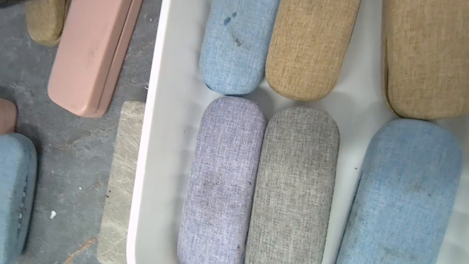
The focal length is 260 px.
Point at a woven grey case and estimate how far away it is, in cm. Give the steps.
Position in the image: (292, 199)
Endpoints: (253, 204), (328, 216)
Apparent span = √((328 − 253)² + (216 − 204)²) = 76 px
True span ≈ 5.8 cm
Depth = focal length × true span / apparent span = 260 × 5.8 / 76 = 19.8 cm
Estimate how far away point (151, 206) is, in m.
0.217
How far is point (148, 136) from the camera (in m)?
0.202
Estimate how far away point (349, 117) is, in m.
0.222
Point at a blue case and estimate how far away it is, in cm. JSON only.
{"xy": [411, 170], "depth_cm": 17.7}
